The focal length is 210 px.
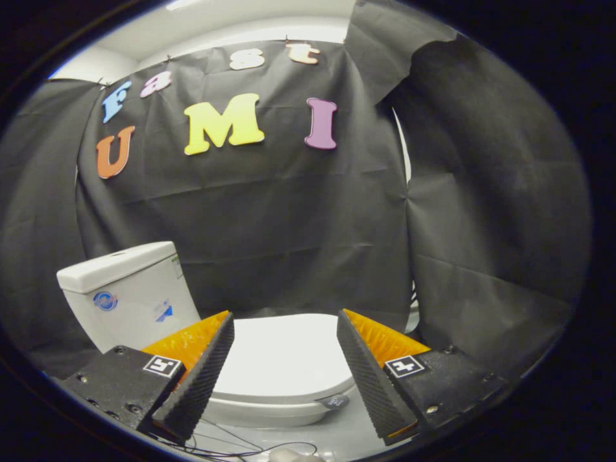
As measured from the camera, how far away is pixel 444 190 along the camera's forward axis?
2.020ft

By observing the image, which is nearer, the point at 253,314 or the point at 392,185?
the point at 392,185

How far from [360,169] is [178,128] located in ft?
3.14

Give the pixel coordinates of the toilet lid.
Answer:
(283, 359)

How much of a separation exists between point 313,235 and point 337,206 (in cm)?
20.7

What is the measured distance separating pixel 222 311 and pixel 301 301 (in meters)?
0.49

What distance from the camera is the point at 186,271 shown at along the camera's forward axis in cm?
97.9

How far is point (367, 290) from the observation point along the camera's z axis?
108.3 centimetres

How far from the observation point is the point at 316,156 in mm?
928

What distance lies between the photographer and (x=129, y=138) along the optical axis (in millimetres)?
705

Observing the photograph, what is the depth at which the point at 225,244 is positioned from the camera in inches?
38.81

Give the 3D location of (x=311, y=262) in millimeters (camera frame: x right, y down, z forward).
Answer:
(20, 191, 1101)

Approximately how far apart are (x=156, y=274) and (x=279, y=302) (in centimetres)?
84.3

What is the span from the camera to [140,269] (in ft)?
1.12

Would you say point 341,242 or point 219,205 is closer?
point 219,205

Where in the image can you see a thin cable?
(257,446)

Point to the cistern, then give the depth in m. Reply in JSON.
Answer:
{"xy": [129, 295], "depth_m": 0.287}

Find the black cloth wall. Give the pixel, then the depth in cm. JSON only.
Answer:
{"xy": [271, 218], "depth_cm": 99.5}

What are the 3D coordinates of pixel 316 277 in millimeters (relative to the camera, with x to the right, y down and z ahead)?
(48, 297, 1132)

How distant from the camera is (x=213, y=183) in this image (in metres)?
0.88

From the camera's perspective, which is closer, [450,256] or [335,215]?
[450,256]
